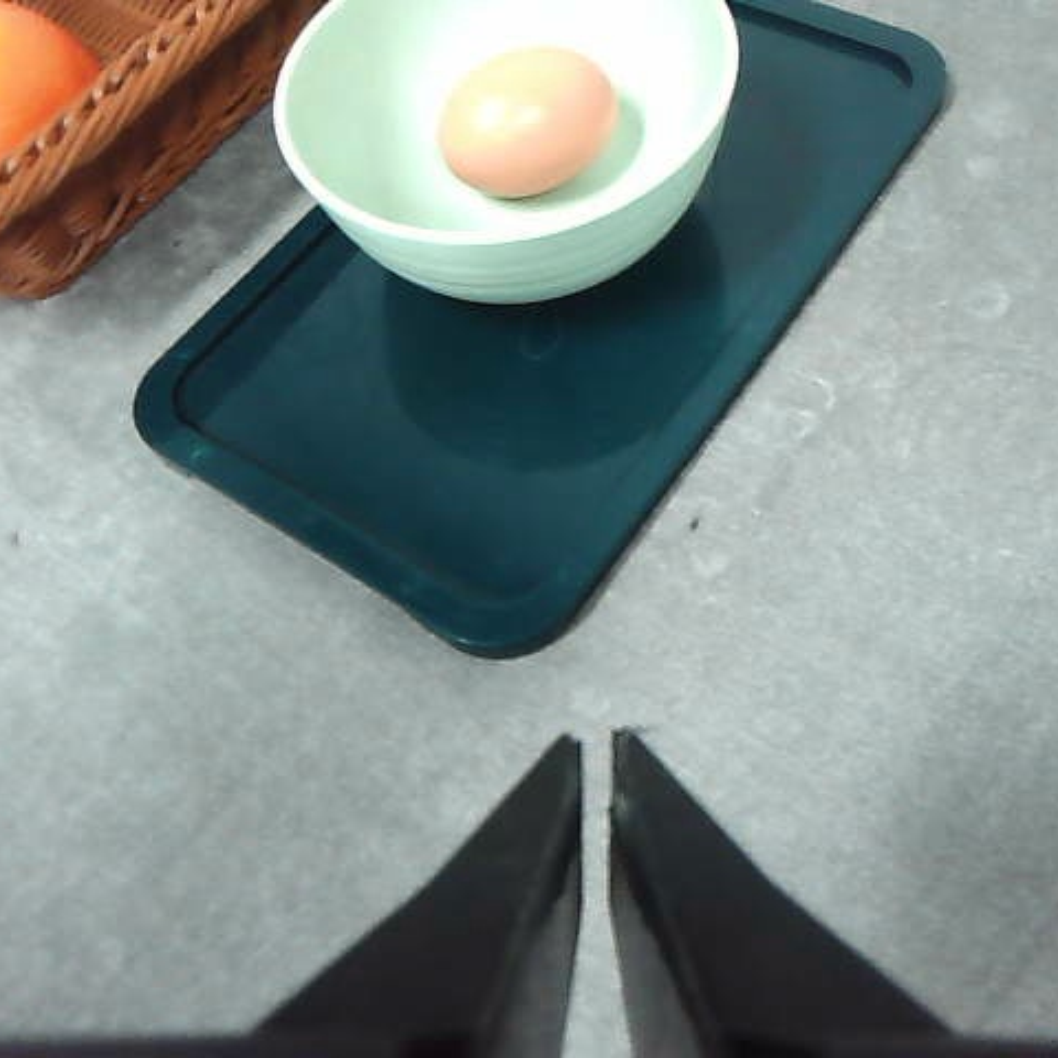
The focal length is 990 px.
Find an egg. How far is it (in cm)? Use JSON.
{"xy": [527, 120], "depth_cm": 30.1}
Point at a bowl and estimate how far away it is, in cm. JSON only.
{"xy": [371, 67], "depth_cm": 31.6}
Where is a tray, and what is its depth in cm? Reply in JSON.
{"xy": [466, 452], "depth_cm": 29.8}
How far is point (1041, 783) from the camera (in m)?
0.24
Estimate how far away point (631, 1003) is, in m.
0.10
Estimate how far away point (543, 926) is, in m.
0.08
